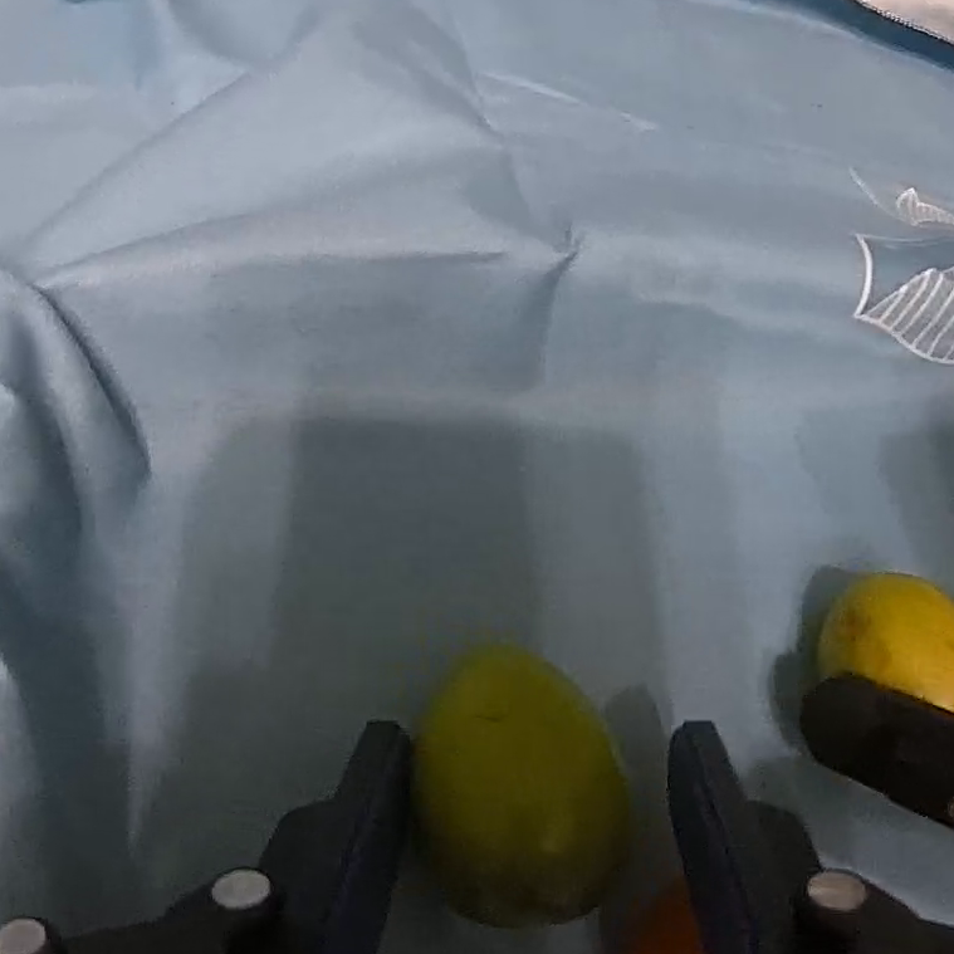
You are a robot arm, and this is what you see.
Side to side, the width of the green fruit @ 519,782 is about 0.03 meters.
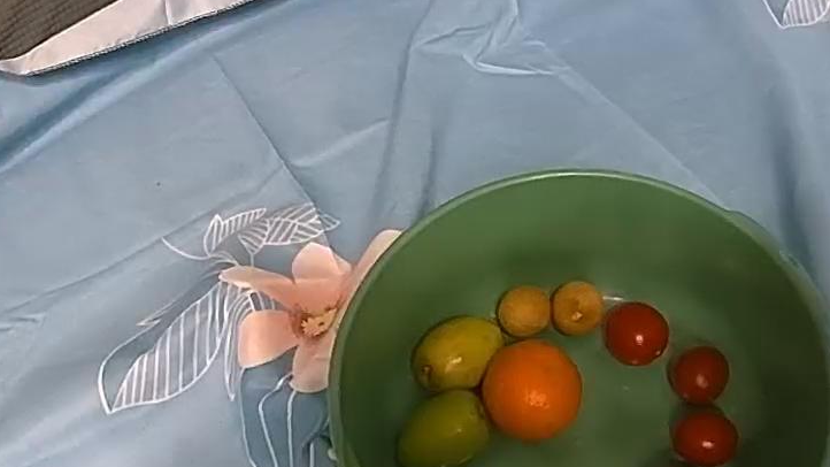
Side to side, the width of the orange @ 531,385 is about 0.05 meters.
